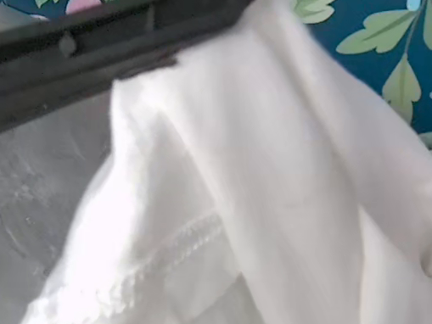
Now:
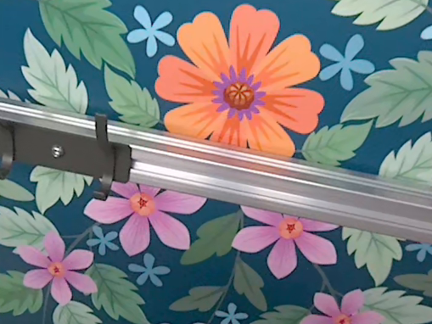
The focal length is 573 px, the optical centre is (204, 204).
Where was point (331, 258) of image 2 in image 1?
out of view
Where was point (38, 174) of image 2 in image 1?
out of view
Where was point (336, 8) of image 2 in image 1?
out of view
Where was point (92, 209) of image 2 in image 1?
out of view
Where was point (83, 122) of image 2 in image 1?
out of view
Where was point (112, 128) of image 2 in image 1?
out of view
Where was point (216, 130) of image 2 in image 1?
out of view
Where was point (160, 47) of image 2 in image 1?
out of view
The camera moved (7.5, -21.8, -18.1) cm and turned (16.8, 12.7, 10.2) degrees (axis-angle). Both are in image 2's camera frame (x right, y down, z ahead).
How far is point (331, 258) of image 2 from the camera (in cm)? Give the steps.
In image 1: out of view, so can't triangulate
Estimated depth ≈ 48.0 cm
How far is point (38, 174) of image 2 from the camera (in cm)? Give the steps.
In image 1: out of view, so can't triangulate
Estimated depth ≈ 47.2 cm
